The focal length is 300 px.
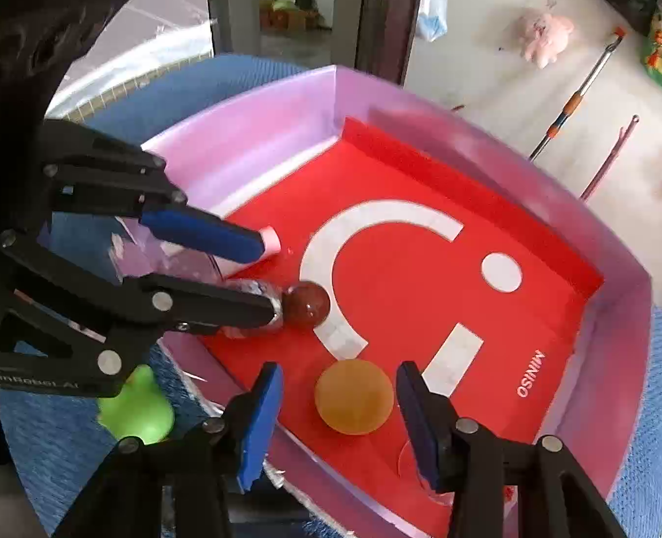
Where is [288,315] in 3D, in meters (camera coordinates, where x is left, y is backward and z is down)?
(0.025, -0.175, 0.027)

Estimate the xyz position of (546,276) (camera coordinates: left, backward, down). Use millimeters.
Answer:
(-187, -212, 3)

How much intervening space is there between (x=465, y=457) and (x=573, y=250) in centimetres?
22.5

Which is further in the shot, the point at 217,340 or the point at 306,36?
the point at 306,36

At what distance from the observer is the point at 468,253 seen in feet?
0.731

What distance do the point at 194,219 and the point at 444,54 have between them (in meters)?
1.362

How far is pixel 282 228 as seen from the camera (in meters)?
0.231

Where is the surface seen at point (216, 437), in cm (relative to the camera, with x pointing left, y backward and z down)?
(3.2, -6.9, 4.6)

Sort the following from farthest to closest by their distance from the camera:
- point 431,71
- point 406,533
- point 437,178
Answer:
point 431,71 → point 437,178 → point 406,533

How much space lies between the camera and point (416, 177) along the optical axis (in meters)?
0.268

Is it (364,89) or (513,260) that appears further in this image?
(364,89)

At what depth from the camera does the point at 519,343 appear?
18.1cm

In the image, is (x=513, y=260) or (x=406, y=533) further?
(x=513, y=260)

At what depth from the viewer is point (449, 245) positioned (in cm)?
22.7

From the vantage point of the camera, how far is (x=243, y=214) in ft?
0.786

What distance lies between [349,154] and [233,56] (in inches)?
17.34

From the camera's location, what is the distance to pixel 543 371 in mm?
169

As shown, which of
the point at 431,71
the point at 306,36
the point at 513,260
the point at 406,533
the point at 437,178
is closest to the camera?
the point at 406,533

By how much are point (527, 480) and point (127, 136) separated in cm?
49.8

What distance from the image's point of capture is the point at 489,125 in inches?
41.43

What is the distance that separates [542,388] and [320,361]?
0.160m

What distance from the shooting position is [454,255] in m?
0.222

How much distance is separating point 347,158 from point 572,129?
1.083 metres
